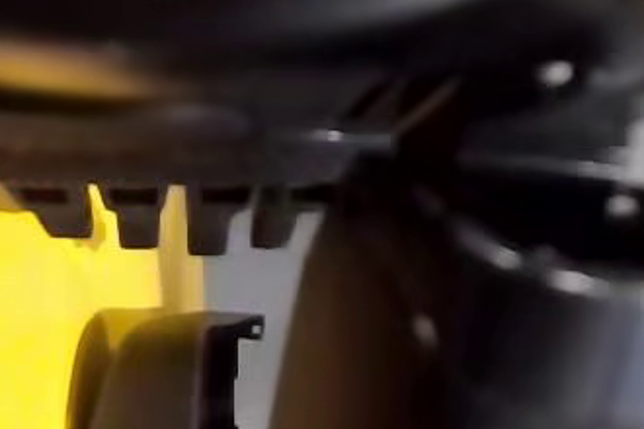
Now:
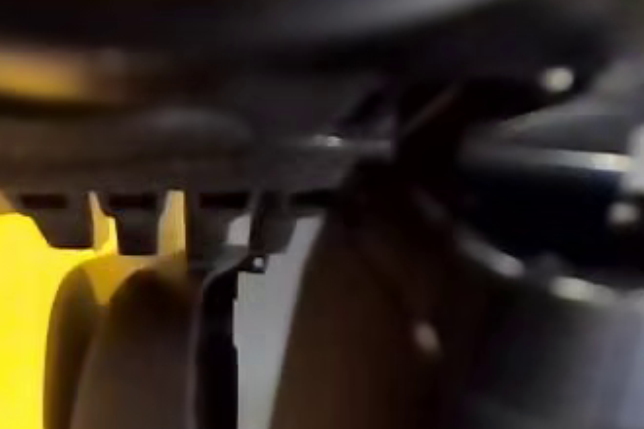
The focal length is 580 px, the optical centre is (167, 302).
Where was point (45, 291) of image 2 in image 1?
[65, 361]
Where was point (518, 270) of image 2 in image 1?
on the gripper
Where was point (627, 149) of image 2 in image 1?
on the gripper
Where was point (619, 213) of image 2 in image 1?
on the gripper
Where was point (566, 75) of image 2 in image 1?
on the gripper
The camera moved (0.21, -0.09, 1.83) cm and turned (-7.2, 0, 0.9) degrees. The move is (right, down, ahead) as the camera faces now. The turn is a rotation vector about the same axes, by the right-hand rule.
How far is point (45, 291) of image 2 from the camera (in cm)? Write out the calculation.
Same point in image 1: (65, 361)
Lens distortion: small
With the camera's turn undone = (65, 361) rotated by (7.2, 0, -0.9) degrees = (66, 289)
Shift in x = 66 - 45 = 21 px
Pixels from centre = 66 - 167 = -101 px
Depth = (focal length · move right - pixels from centre · move ahead) / shift = (580 · 0.21 - (-101) · 1.83) / 21 = (121.8 - (-184.83)) / 21 = 306.63 / 21 = 14.6 cm
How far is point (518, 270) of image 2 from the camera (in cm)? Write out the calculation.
Same point in image 1: it moves with the camera, so can't triangulate
Depth ≈ 4.5 cm
